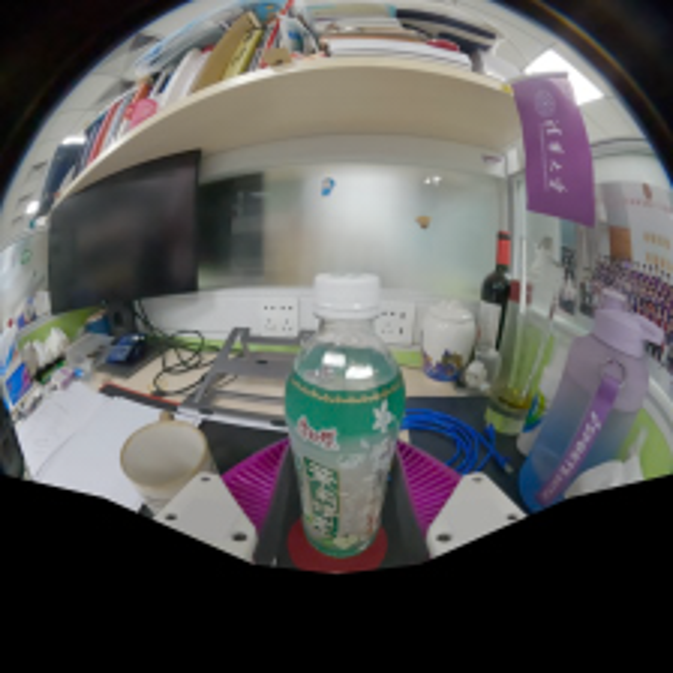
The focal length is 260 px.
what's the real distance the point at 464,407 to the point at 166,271 approximately 623 millimetres
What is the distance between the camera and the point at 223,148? approximately 410 millimetres
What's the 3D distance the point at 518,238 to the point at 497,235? approximately 65 millimetres
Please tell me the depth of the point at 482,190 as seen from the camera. approximately 415 millimetres
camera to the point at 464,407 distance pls approximately 379 millimetres
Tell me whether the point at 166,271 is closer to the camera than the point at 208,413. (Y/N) N
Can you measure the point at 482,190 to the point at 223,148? approximately 546 millimetres
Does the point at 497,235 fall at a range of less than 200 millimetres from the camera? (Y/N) N
